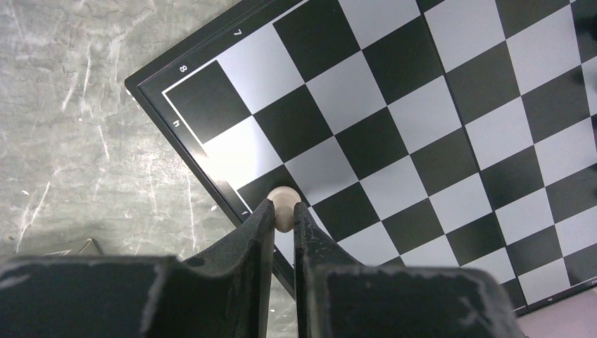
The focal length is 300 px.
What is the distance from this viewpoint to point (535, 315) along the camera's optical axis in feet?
0.755

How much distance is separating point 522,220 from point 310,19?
0.587 feet

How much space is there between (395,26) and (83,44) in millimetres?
158

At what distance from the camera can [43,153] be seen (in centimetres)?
17.8

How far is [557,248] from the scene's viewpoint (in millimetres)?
202

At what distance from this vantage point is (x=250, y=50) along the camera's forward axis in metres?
0.146

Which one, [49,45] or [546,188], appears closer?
[49,45]

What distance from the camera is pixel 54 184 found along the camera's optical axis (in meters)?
0.186

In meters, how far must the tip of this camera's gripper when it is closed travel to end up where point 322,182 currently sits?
0.034

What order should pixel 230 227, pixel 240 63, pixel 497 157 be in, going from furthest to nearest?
pixel 230 227
pixel 497 157
pixel 240 63

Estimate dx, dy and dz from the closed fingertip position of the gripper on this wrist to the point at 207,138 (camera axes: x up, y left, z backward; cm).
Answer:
(3.5, 4.2, -1.2)

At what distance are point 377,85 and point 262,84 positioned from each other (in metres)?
0.058

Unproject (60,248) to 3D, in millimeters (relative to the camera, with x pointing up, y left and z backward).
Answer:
(-51, 156, -197)

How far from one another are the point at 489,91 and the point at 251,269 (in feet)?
0.509

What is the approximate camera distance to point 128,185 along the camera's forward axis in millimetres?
188

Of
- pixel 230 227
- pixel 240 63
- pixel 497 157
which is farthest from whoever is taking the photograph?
pixel 230 227

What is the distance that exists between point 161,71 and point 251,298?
0.403 ft

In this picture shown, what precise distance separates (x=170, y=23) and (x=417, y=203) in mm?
169

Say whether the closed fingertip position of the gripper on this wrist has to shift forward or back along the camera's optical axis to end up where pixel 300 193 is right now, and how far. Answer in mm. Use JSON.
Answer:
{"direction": "forward", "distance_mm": 28}

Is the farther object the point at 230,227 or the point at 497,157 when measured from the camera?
the point at 230,227

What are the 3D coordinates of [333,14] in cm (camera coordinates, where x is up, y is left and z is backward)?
(7.3, -1.7, -14.1)

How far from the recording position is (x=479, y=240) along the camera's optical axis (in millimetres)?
196

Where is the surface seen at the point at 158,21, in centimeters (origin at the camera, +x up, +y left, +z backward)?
(7.6, 7.1, -15.3)

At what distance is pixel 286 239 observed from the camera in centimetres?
18.9

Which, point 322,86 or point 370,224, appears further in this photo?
point 370,224

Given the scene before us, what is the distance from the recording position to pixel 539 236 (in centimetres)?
19.8

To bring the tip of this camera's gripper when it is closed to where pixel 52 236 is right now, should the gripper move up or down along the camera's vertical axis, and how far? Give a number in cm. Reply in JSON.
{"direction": "down", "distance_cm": 2.6}
